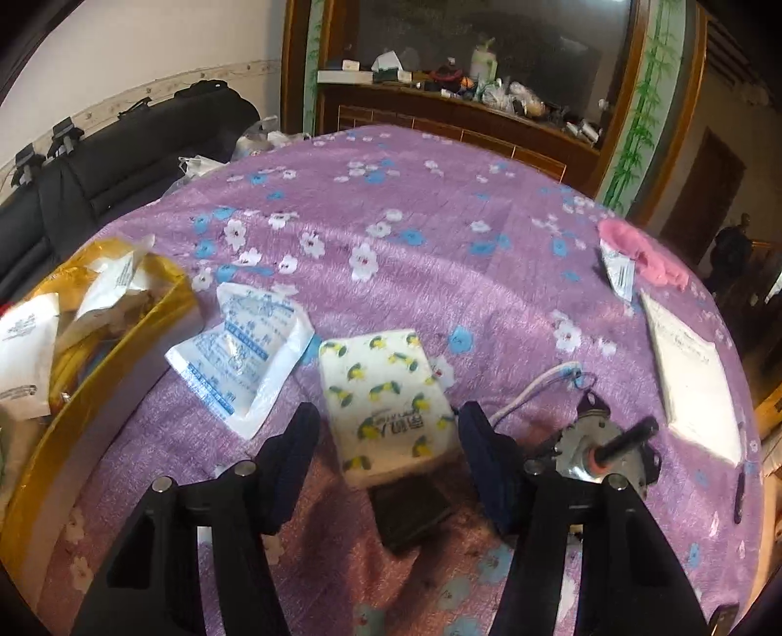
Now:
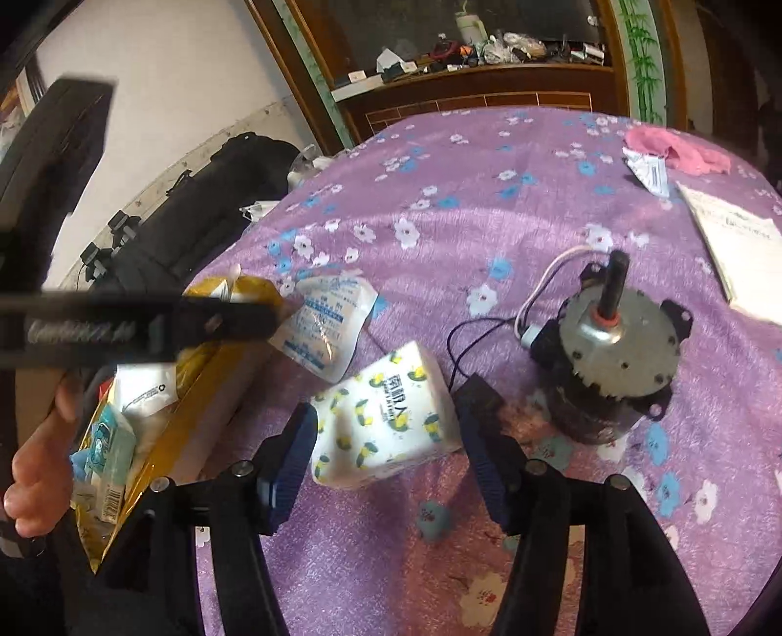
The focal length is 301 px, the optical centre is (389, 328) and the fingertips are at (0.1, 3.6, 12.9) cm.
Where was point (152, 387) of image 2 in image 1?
[21, 384]
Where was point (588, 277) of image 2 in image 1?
[585, 409]
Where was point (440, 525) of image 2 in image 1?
[374, 629]
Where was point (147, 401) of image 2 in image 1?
[15, 402]
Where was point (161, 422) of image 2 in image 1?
[32, 437]
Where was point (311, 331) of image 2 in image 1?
[225, 365]
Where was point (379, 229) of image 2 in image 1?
[332, 246]
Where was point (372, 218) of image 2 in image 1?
[329, 231]
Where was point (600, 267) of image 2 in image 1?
[594, 398]
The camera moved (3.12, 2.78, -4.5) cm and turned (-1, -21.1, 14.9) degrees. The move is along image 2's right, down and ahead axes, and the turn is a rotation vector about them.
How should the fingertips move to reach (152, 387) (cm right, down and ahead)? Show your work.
Match in image 1: (21, 384)
Lens distortion: too large to triangulate
Depth ≈ 16.7 cm
Right of the camera ≈ -17.5 cm
Down from the camera ≈ 4.3 cm
Offset = (right, down, depth) - fingertips = (-17.5, 4.3, 16.7) - (0.1, 3.6, 12.9) = (-17.6, 0.7, 3.8) cm
Would closing now pinch that exact spot? no
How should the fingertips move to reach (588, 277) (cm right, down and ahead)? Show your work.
Match in image 1: (585, 409)
Lens distortion: too large to triangulate
Depth ≈ 11.1 cm
Right of the camera ≈ 8.8 cm
Down from the camera ≈ -2.3 cm
Offset = (right, down, depth) - fingertips = (8.8, -2.3, 11.1) - (0.1, 3.6, 12.9) = (8.7, -5.9, -1.8) cm
Would closing now pinch that exact spot? no
